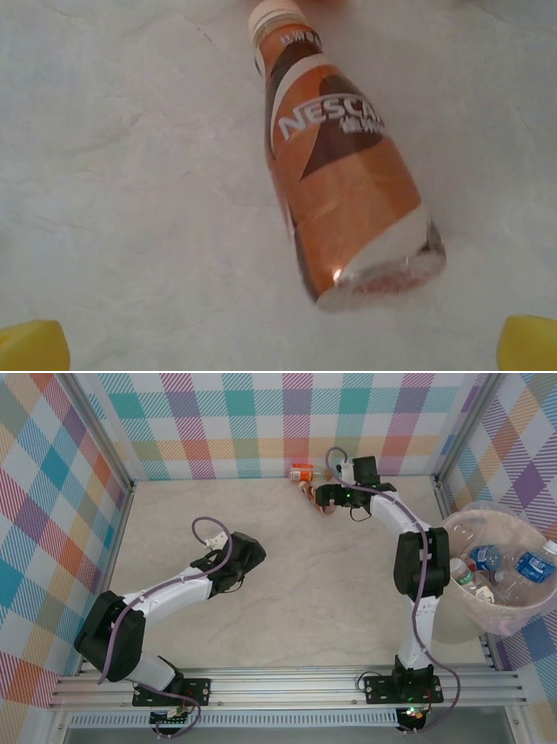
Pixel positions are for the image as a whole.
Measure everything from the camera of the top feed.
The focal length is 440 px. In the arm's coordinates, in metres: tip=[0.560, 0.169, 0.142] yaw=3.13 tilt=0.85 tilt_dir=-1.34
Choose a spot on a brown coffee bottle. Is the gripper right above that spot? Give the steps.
Brown coffee bottle: at (346, 189)
Spot straight below the gripper: (352, 340)
Gap right in the image: about 0.009 m
Gap up in the image: about 0.053 m
Image right, in the arm's axes = (cos(yaw), sin(yaw)) = (cos(3.13), sin(3.13)) = (-1.000, 0.012)
Image up, in the arm's axes = (-sin(yaw), cos(yaw)) = (-0.012, -1.000)
Move = gap right * image right + gap up * image up = 0.009 * (-1.000, 0.012) + 0.053 * (-0.012, -1.000) = (-0.010, -0.053) m
Target = tip + move = (0.560, 0.169) + (-0.010, -0.053) = (0.550, 0.116) m
Length of the move = sqrt((-0.010)^2 + (-0.053)^2) = 0.054 m
Lined up (within 0.02 m)? 0.054 >= 0.02, so no
